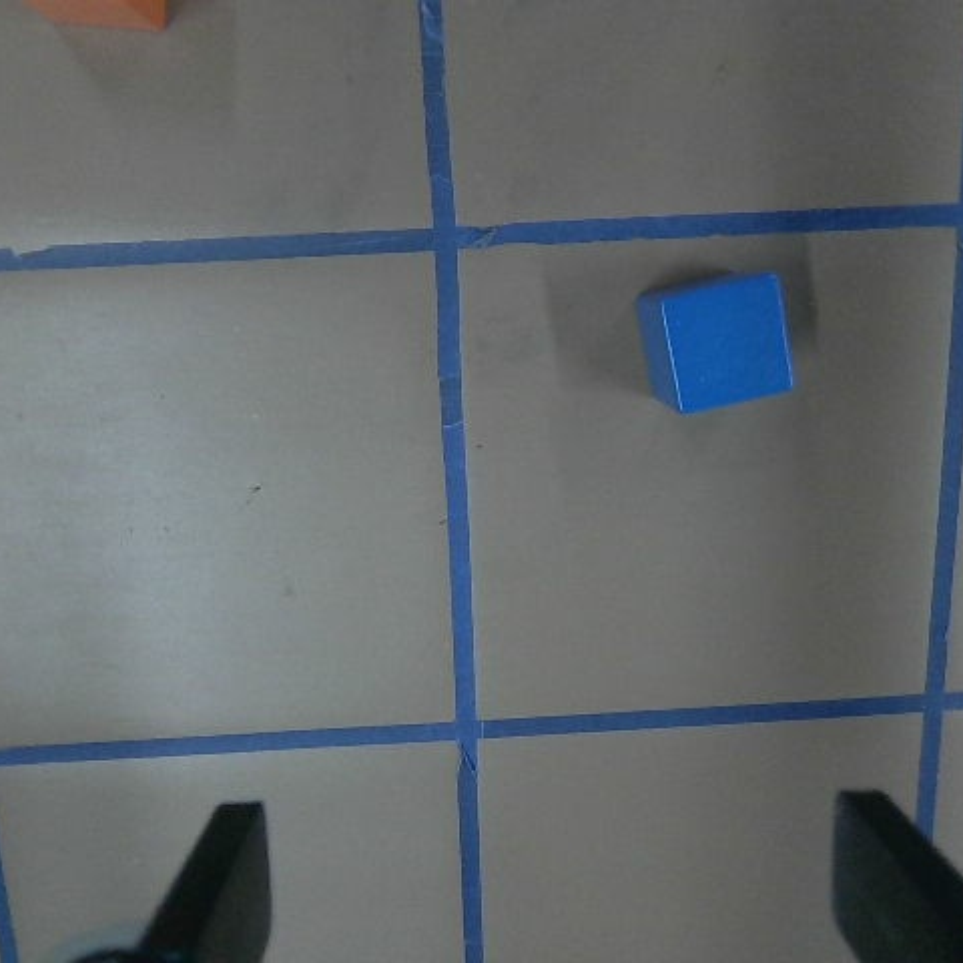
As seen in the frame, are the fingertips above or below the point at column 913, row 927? In the frame, the fingertips are above the point at column 913, row 927.
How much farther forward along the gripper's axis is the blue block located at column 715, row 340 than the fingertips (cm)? Around 23.2 centimeters forward.
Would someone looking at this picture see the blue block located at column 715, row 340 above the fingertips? Yes.
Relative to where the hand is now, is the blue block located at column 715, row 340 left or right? Right, no doubt.
